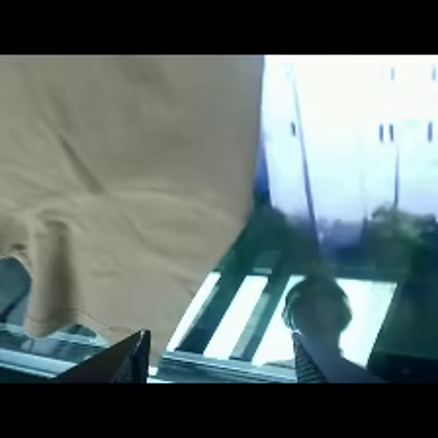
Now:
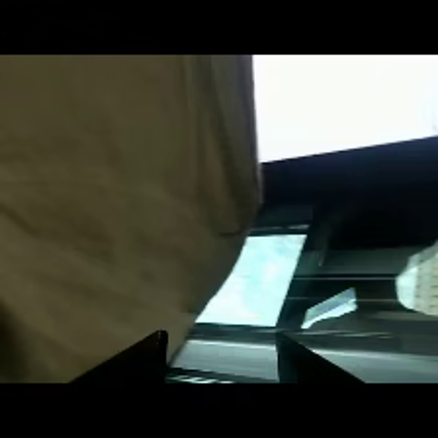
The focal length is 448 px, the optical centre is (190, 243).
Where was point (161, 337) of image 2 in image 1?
on the gripper
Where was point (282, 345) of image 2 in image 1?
on the gripper
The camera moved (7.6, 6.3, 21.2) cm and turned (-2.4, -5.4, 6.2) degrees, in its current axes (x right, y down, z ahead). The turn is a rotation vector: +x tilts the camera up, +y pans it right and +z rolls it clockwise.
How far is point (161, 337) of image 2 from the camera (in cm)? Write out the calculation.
Match in image 1: it moves with the camera, so can't triangulate
Depth: about 18.5 cm
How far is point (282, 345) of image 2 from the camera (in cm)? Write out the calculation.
Match in image 1: it moves with the camera, so can't triangulate
Depth: about 17.7 cm
